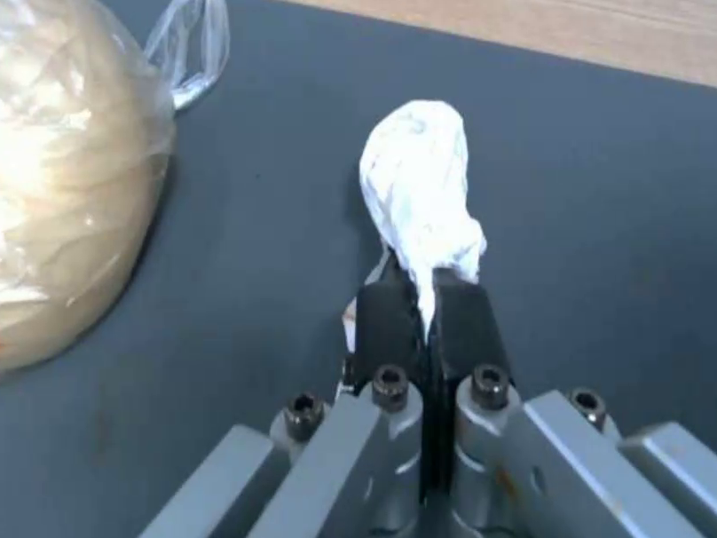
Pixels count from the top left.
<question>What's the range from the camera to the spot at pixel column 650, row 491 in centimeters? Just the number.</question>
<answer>6.4</answer>
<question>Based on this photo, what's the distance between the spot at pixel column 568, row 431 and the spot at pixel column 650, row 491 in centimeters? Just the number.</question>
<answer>1.3</answer>
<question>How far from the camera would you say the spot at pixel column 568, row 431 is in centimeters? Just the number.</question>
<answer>7.3</answer>
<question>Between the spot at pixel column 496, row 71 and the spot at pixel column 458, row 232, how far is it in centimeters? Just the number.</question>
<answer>6.9</answer>
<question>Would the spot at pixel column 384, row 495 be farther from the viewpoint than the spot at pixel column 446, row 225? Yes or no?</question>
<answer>no</answer>
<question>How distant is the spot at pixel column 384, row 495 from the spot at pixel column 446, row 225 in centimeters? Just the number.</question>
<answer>6.0</answer>
